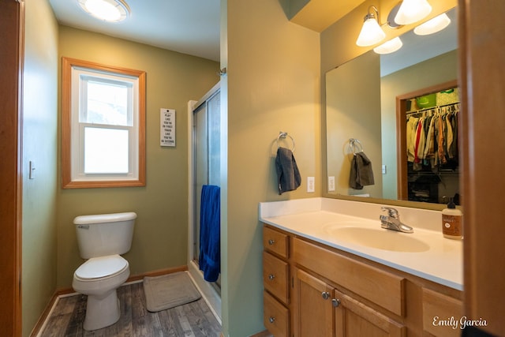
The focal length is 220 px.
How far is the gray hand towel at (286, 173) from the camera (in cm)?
147.8
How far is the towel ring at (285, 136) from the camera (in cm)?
157.6
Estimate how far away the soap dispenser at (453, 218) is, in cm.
100.0
